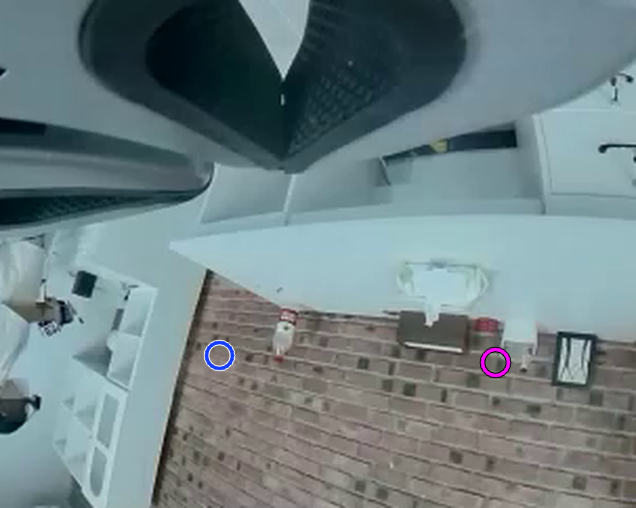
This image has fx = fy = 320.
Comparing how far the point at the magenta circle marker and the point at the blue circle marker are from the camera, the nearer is the point at the magenta circle marker.
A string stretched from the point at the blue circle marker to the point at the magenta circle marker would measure 44.6 inches.
